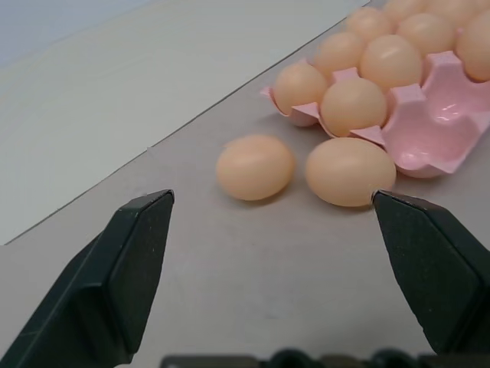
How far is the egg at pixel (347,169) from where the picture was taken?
That's 15.9 cm.
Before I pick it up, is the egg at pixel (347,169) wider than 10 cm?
No.
